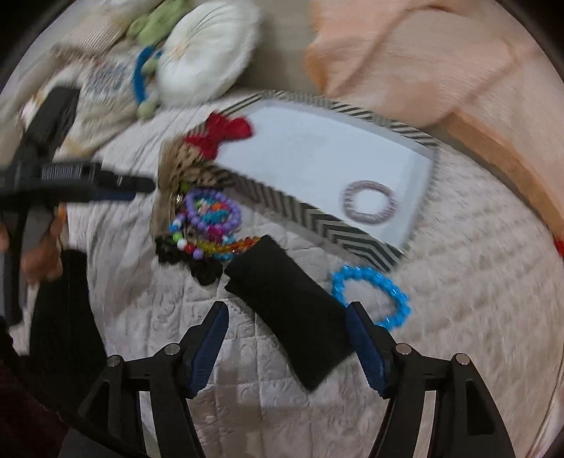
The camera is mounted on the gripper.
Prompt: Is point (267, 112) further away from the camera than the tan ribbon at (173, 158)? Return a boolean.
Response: True

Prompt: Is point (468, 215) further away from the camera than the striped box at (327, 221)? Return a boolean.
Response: True

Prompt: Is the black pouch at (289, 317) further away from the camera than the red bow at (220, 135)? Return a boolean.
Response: False

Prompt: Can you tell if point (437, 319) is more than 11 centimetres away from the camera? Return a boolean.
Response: True

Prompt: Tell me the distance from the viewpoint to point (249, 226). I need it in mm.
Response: About 209 millimetres.

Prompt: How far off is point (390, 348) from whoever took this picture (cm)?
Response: About 7.5 centimetres.

